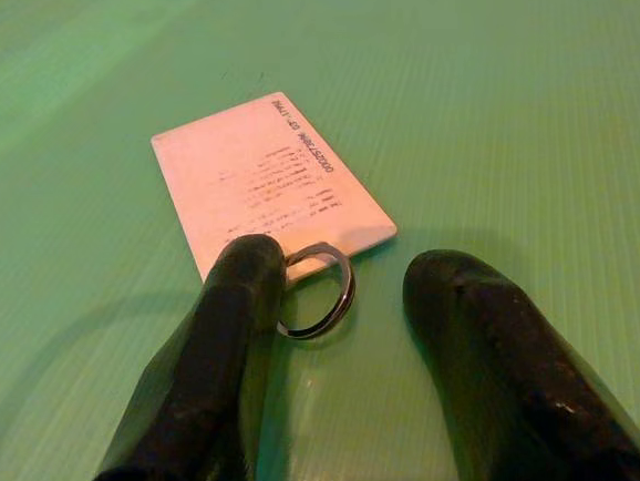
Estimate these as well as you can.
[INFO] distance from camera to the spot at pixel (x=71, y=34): 23.7 cm
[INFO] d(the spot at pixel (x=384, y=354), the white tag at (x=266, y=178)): 6.3 cm
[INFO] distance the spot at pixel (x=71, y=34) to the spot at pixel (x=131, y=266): 17.7 cm
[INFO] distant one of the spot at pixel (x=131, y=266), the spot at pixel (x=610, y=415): The spot at pixel (x=131, y=266)
